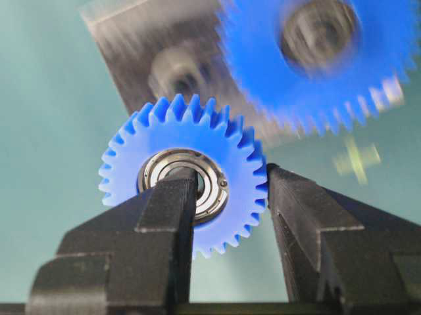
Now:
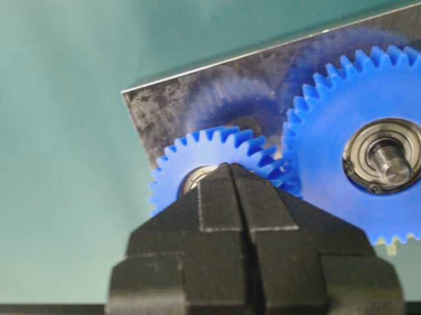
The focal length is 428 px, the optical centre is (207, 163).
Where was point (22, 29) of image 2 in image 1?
out of view
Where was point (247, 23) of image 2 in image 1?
out of view
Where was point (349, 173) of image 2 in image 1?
[287, 49]
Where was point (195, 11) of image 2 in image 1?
out of view
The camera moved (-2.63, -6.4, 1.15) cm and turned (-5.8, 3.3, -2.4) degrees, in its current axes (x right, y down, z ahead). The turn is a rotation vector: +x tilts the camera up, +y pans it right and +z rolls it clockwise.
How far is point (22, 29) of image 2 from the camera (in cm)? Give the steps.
Match in image 1: out of view, so can't triangulate
Estimated depth: about 20.0 cm
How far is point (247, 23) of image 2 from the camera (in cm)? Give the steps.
Match in image 1: out of view, so can't triangulate
Estimated depth: about 18.5 cm
